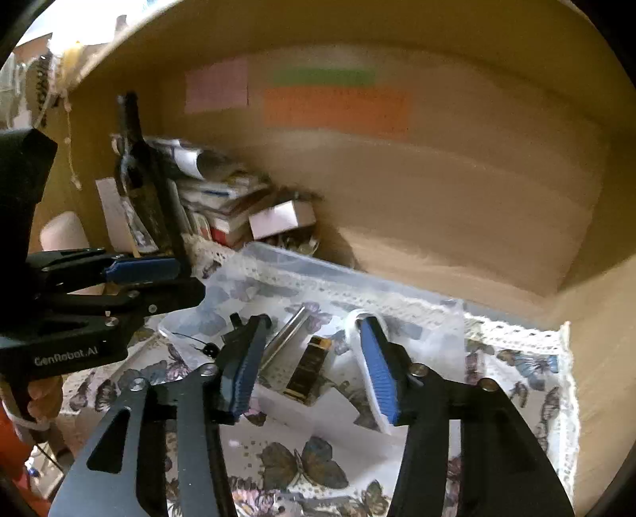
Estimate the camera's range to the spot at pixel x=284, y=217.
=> 31.6 cm
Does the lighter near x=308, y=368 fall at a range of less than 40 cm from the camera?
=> yes
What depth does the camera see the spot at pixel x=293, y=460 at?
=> 16.2 cm
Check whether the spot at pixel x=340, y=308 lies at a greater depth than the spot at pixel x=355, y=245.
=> no
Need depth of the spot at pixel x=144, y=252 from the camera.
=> 28.6 cm
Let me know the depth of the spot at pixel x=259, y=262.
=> 32.0 cm
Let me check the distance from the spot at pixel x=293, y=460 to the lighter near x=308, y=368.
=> 9.6 cm
